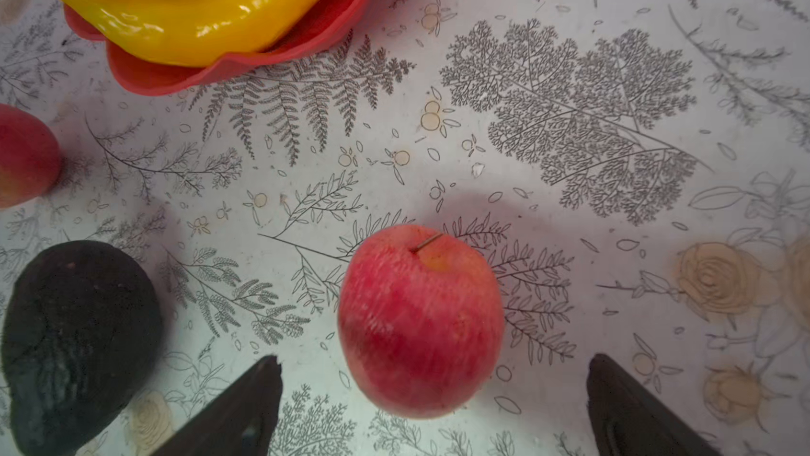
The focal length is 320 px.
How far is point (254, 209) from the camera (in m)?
0.188
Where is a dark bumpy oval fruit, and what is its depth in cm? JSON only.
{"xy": [84, 320], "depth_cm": 14.7}
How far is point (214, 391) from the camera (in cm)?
16.9
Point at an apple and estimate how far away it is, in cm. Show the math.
Pixel: (419, 301)
Endpoints: (339, 301), (501, 345)
Apparent size = √((501 - 339)² + (345 - 301)²) = 168 px
Actual size ≈ 5.9 cm
Distance = focal length × actual size / apparent size = 320 × 5.9 / 168 = 11.2 cm
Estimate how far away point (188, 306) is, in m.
0.184
